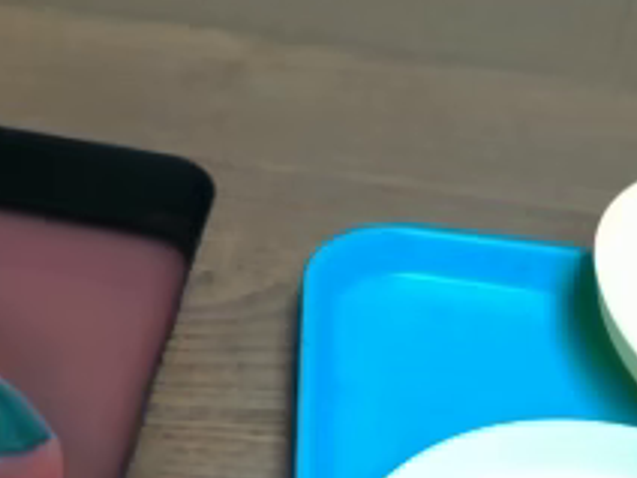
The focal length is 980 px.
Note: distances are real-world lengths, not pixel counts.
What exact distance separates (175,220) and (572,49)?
327mm

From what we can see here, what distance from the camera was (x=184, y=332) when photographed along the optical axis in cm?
36.8

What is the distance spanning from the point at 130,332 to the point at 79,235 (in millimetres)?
62

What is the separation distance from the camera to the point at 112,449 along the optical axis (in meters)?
0.310

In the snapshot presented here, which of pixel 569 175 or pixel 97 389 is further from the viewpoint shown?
pixel 569 175

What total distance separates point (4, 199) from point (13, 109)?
106 mm

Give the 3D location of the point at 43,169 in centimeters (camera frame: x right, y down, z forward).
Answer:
(-11.4, -2.8, 39.2)

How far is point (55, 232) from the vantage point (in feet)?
1.302

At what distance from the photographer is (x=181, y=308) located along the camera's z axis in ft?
1.191

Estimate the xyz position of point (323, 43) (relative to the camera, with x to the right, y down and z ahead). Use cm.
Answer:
(0.2, -12.4, 61.5)

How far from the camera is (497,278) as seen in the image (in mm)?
419

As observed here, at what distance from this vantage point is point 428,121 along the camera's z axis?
1.777 ft

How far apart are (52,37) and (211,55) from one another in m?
0.097

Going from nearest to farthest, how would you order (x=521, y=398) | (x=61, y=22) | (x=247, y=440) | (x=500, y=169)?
(x=247, y=440), (x=521, y=398), (x=500, y=169), (x=61, y=22)

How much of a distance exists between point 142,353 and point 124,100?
0.205 m

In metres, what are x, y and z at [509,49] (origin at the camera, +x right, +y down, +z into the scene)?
(0.117, -0.119, 0.620)

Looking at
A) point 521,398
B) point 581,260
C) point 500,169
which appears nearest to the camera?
point 521,398

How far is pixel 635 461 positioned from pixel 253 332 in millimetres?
137

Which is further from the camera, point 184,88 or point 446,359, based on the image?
point 184,88

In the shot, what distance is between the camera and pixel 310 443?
0.318 metres

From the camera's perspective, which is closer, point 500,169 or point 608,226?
point 608,226

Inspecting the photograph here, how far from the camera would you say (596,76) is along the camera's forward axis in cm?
62.7

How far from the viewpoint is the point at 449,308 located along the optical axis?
1.316 ft
